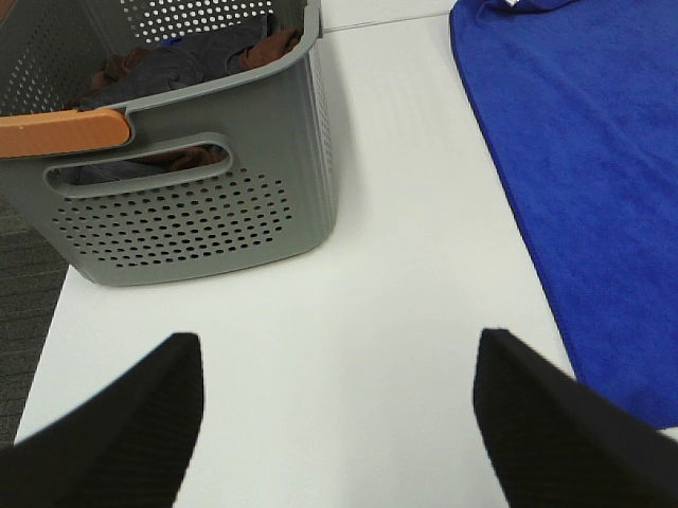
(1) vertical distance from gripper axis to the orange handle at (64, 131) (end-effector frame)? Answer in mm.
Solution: That's 18mm up, gripper frame.
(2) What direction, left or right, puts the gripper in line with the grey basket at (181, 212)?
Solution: Left, no doubt.
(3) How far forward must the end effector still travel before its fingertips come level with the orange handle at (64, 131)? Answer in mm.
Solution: Around 205mm to go.
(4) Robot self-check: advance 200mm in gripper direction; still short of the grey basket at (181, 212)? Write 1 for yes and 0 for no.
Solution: 1
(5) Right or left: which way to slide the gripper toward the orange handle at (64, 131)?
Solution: It's left for the orange handle at (64, 131).
